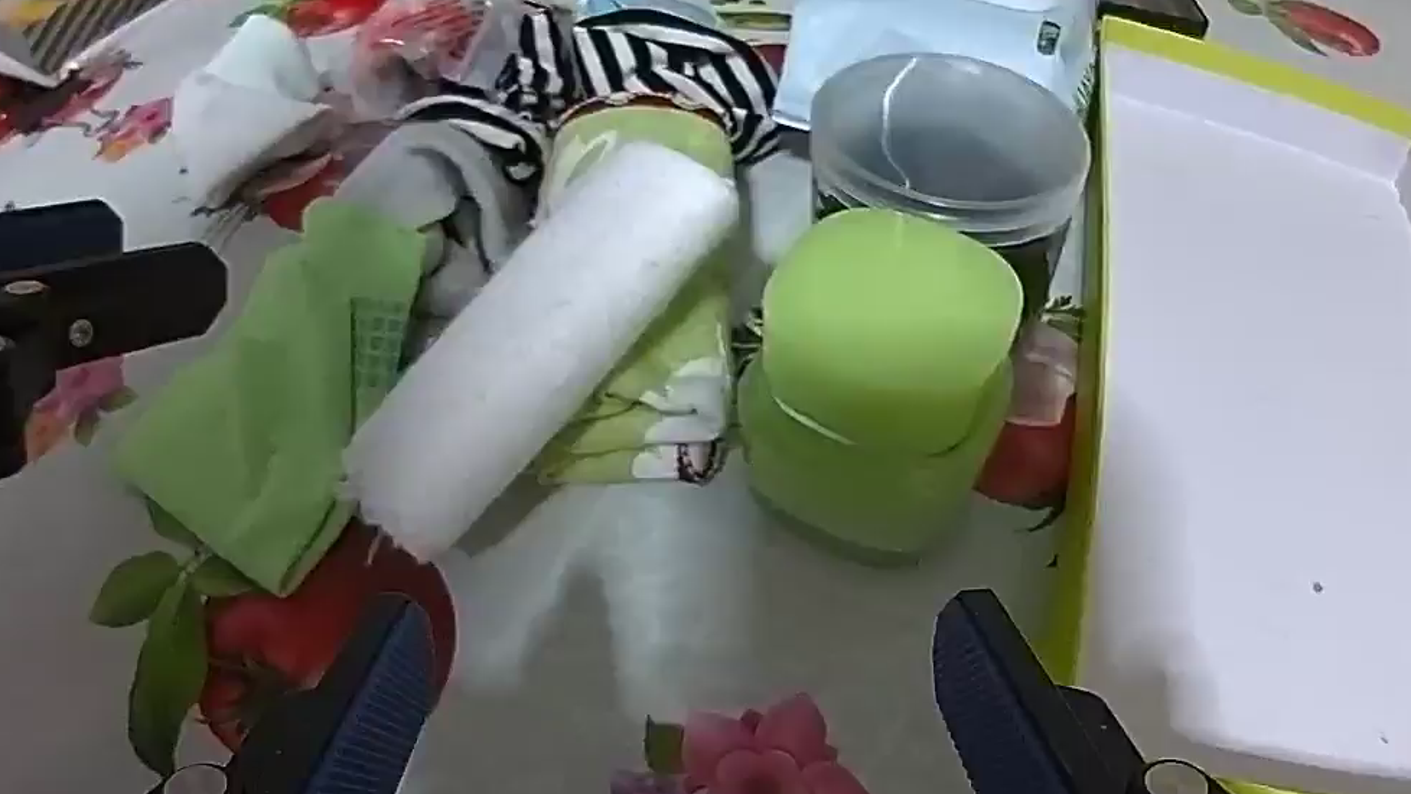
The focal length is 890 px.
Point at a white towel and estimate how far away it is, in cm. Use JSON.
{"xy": [587, 282], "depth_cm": 17.8}
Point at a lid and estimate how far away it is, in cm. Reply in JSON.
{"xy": [883, 321], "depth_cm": 16.1}
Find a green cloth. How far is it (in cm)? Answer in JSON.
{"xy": [234, 451], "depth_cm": 21.7}
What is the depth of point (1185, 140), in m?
0.294
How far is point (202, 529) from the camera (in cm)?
20.4
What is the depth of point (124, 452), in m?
0.221
